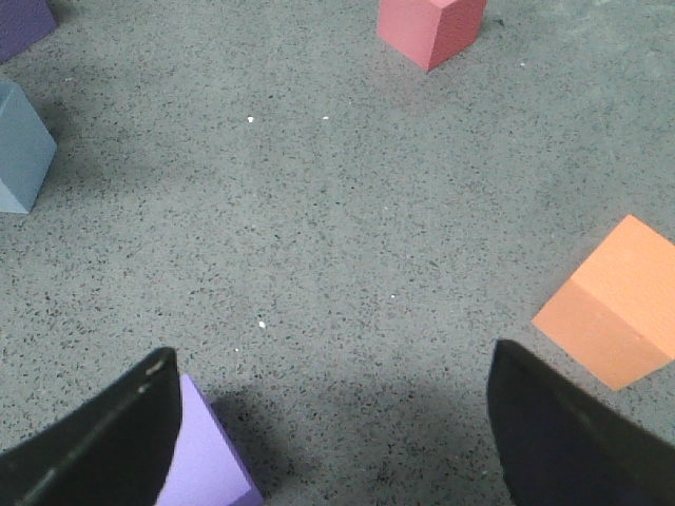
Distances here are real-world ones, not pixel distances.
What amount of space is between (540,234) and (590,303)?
9.3 cm

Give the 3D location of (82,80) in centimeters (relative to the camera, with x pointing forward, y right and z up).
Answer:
(41.6, -19.9, 12.7)

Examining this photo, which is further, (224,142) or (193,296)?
(224,142)

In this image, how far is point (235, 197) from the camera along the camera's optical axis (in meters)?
0.364

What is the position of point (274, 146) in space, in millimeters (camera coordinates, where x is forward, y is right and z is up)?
(389, -44, 71)

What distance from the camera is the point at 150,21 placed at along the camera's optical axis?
454 millimetres

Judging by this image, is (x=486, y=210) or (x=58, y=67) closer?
(x=486, y=210)

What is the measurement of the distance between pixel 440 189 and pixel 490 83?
0.120 metres

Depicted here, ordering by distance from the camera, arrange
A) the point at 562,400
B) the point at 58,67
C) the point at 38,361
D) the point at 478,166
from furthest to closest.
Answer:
the point at 58,67 > the point at 478,166 > the point at 38,361 > the point at 562,400

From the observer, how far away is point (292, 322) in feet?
1.046

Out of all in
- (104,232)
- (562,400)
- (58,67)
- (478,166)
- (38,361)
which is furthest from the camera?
(58,67)

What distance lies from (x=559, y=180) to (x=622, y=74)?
13.8 centimetres

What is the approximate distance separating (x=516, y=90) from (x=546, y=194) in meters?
0.104

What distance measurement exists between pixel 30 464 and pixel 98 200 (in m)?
0.317

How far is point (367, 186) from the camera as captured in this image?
0.373 m

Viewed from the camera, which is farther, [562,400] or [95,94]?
[95,94]

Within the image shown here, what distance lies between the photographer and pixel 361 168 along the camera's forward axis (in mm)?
381

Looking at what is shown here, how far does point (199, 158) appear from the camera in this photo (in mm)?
381

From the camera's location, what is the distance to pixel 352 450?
0.283 meters

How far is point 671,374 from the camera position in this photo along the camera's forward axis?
31.0cm

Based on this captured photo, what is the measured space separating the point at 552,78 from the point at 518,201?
5.32 inches

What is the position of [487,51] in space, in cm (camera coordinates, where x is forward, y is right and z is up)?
(45.1, 13.2, 16.3)

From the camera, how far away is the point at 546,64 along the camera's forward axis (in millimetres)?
444
